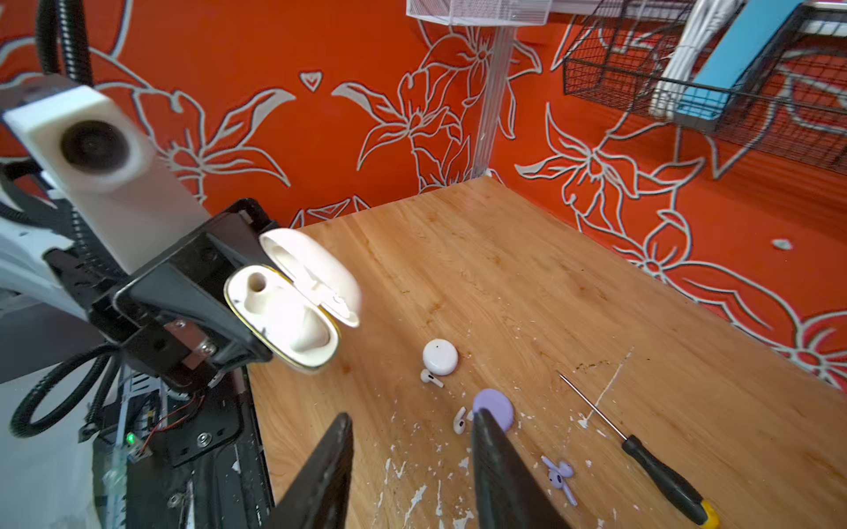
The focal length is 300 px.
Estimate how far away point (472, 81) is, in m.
0.76
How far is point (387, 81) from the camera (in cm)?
64.5
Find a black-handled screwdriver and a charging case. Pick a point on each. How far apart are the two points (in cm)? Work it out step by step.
Black-handled screwdriver: at (675, 487), depth ≈ 30.8 cm
Charging case: at (289, 302), depth ≈ 12.5 cm
Gap in the image plane ≈ 38.5 cm
Depth gap = 30.8 - 12.5 = 18.3 cm
Straight-line distance = √(gap in the image plane² + depth gap²) = √(38.5² + 18.3²) = 42.6 cm
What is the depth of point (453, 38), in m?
0.67
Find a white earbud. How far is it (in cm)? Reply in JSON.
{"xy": [428, 377], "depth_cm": 39.8}
